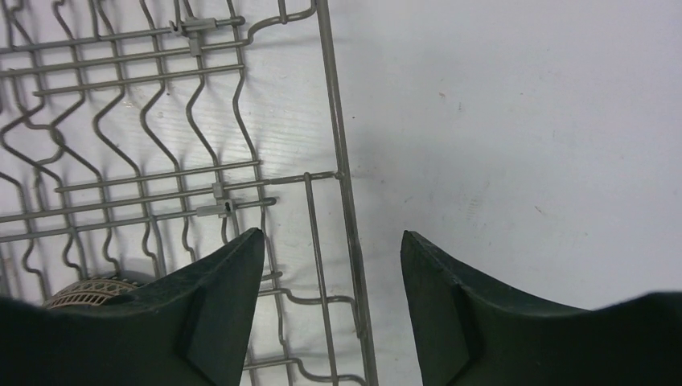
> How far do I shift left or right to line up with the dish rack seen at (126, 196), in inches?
6.1 in left
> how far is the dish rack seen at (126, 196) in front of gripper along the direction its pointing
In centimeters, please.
~8.2 cm
